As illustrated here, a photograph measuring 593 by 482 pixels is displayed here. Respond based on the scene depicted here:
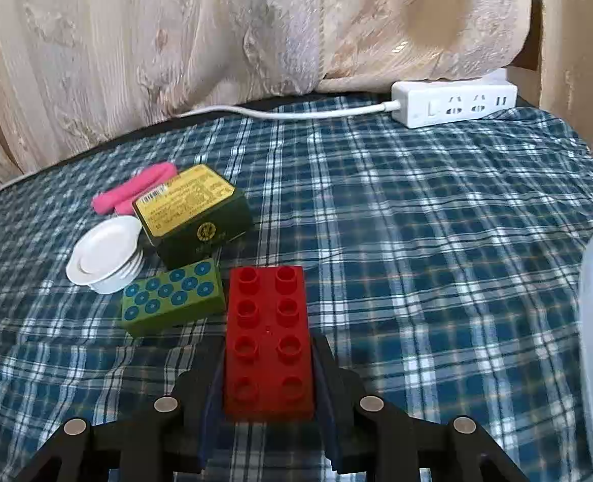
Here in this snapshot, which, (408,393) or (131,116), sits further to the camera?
(131,116)

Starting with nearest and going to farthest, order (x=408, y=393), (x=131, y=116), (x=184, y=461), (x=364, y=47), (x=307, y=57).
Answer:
1. (x=184, y=461)
2. (x=408, y=393)
3. (x=307, y=57)
4. (x=364, y=47)
5. (x=131, y=116)

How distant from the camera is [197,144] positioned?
1.083 feet

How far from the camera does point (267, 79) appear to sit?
0.34 meters

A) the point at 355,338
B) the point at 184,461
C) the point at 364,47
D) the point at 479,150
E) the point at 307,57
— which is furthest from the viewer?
the point at 364,47

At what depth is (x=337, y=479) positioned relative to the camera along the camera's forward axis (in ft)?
0.32

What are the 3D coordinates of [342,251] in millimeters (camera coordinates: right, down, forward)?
(27, 6, 184)

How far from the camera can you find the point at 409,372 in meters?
0.13

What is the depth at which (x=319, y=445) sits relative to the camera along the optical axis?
0.11 metres

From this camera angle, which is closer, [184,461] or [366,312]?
[184,461]

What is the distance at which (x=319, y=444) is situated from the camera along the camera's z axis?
109 millimetres

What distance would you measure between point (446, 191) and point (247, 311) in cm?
17.5

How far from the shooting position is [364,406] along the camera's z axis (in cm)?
7.4

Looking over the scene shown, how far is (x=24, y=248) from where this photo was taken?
248 mm

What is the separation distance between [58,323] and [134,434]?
172 mm

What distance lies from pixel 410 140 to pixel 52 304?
34.1 cm

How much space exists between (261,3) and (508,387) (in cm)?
35.2

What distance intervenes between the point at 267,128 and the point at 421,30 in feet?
0.71

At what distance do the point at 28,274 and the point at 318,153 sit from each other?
0.978 feet

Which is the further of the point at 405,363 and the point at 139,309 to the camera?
the point at 139,309

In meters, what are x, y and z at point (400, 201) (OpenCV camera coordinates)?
(0.074, -0.028, 0.212)

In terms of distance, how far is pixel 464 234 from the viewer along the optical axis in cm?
18.1

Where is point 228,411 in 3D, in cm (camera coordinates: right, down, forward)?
(-2.2, 5.6, 9.0)
